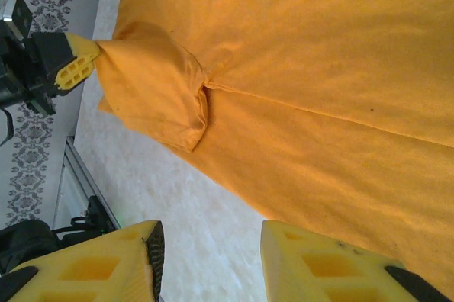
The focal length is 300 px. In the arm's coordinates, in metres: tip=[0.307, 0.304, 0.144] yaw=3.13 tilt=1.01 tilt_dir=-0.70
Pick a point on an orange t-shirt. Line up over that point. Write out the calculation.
Orange t-shirt: pixel (309, 73)
Where the gripper would land: (381, 198)
Error right in the image ≈ -0.039 m
Error up in the image ≈ 0.082 m
Image right, in the arm's axes = (cos(yaw), sin(yaw)) = (cos(3.13), sin(3.13)) = (-1.000, 0.012)
Image up, in the arm's axes = (-sin(yaw), cos(yaw)) = (-0.012, -1.000)
Move = error right × image right + error up × image up = -0.039 × (-1.000, 0.012) + 0.082 × (-0.012, -1.000) = (0.038, -0.082) m
New position = tip + move = (0.307, 0.304) + (0.038, -0.082) = (0.345, 0.222) m
Distance to move = √(0.038² + (-0.082)²) = 0.090 m
Lined up already (within 0.02 m)? 0.090 ≥ 0.02, so no
